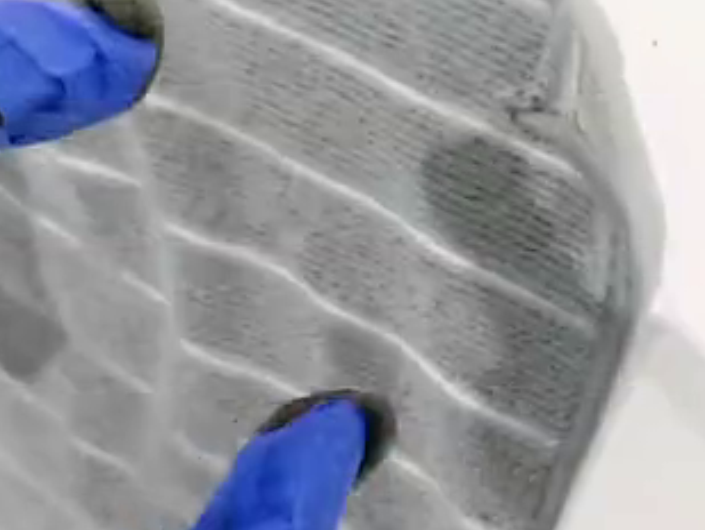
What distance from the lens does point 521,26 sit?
16.9cm

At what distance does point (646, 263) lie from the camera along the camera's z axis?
0.18m

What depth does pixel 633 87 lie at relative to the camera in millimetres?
180

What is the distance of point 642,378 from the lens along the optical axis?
0.19 meters

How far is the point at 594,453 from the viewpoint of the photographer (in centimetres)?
19.1
